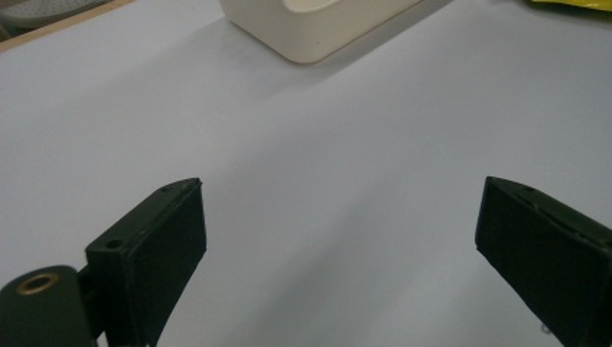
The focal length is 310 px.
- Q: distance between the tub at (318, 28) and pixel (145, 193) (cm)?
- Roughly 16.0 cm in a straight line.
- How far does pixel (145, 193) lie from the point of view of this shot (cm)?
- 19.3 cm or so.
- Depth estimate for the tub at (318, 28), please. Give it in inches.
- The depth is 8.7 in.
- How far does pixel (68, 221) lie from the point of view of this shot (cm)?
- 18.4 cm, roughly.
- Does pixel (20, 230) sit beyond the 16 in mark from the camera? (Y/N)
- N
